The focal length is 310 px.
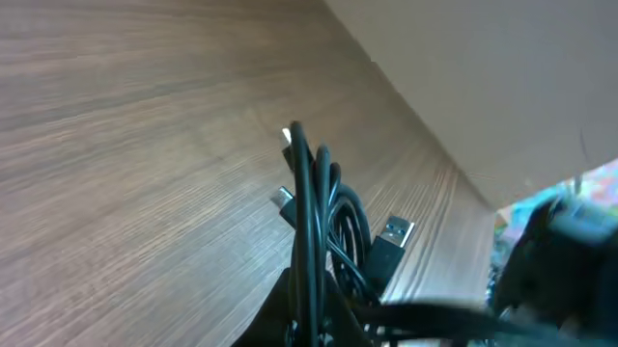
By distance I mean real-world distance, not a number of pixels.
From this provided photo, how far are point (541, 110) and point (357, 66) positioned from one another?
1.305 feet

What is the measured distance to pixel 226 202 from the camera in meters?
0.340

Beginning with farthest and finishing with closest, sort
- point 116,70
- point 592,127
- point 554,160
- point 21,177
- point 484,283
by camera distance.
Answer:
1. point 554,160
2. point 592,127
3. point 484,283
4. point 116,70
5. point 21,177

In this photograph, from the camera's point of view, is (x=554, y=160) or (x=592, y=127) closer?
(x=592, y=127)

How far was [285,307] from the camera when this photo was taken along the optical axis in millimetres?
68

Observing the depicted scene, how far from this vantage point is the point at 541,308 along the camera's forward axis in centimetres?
11.9

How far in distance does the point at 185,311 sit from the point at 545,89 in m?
0.748

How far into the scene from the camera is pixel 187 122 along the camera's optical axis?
36.1cm

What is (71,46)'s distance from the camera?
320mm

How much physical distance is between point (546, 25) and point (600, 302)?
2.268 feet

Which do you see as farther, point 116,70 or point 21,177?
point 116,70

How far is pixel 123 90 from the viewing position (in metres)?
0.332

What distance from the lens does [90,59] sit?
326mm

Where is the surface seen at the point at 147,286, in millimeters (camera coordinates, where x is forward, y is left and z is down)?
(257, 135, 93)

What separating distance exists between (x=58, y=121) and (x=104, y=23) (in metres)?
0.151

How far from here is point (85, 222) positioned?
0.253m

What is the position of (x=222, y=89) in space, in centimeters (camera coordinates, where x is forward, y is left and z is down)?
(42.0, 11.7, -11.5)
